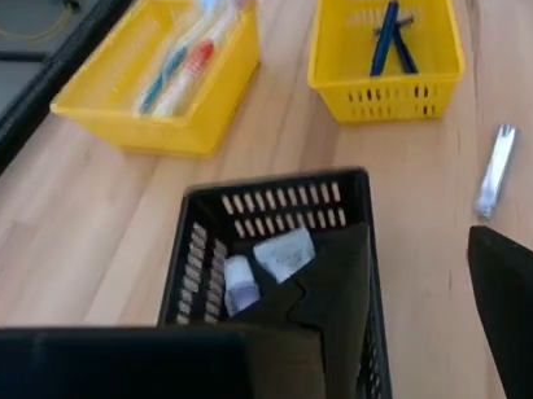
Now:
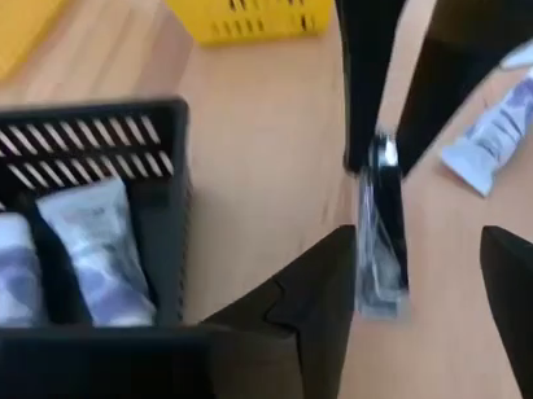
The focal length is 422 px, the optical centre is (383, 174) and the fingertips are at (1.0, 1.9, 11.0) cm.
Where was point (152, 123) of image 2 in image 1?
[338, 187]
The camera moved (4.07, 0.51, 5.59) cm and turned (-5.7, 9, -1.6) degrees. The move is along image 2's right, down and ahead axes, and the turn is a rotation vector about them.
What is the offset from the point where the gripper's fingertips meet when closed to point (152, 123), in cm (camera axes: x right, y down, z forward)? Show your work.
Same point in image 1: (338, 187)
Lens distortion: small
Corrected for the turn = (338, 187) rotated by (5.7, -9, 1.6) degrees = (269, 142)
Disparity in x = 269 - 152 = 117 px
Pixels from centre = 269 - 383 = -114 px
Depth = (focal length * move right - pixels from centre * move ahead) / disparity = (422 * 4.07 - (-114) * 5.59) / 117 = (1717.54 - (-637.26)) / 117 = 2354.8 / 117 = 20.1 cm
Right of the camera ~ -11.1 cm
Down from the camera ~ -2.5 cm
Offset = (right, down, depth) - fingertips = (-11.1, -2.5, 20.1) - (1.0, 1.9, 11.0) = (-12.1, -4.4, 9.1) cm
Between the fingers? no
